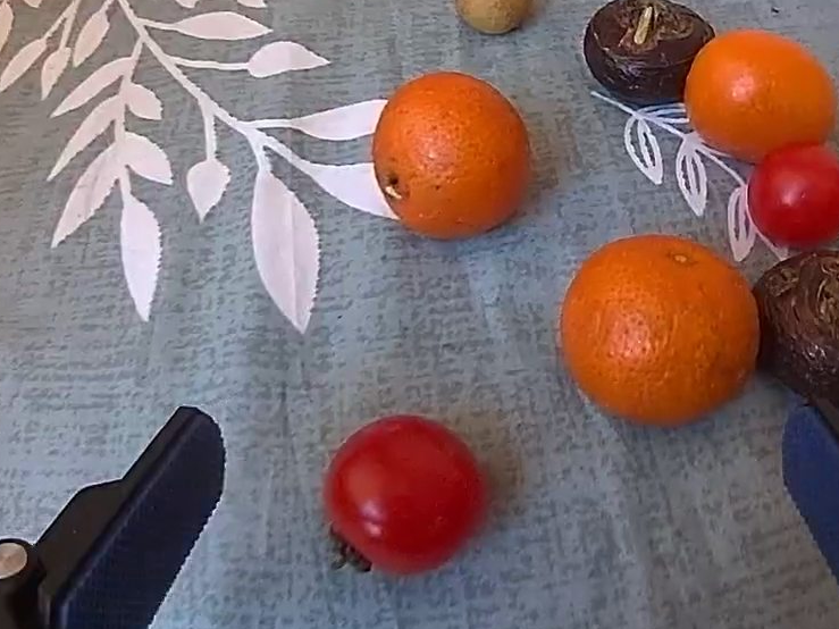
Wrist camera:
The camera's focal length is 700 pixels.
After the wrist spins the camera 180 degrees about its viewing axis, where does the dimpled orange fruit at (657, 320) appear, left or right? Left
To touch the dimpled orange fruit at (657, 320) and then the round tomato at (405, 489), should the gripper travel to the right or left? Left
